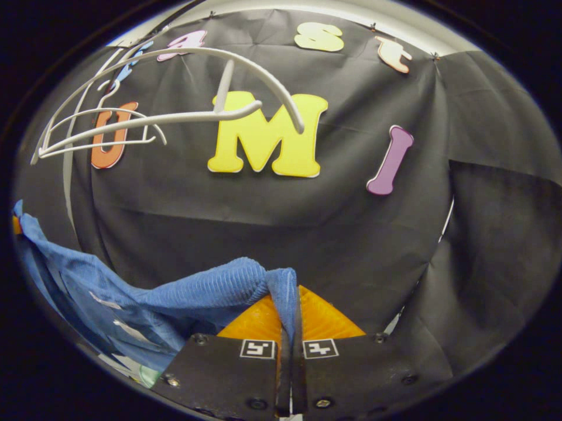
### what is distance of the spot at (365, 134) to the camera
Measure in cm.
About 52.7 cm from the camera.

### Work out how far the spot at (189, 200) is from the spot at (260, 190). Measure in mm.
Just about 242 mm.

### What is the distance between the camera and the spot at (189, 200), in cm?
Maybe 57.0 cm.

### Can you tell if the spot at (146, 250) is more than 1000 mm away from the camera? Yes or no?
no

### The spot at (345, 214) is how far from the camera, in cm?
The depth is 61.5 cm.

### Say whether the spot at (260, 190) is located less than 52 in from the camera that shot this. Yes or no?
yes

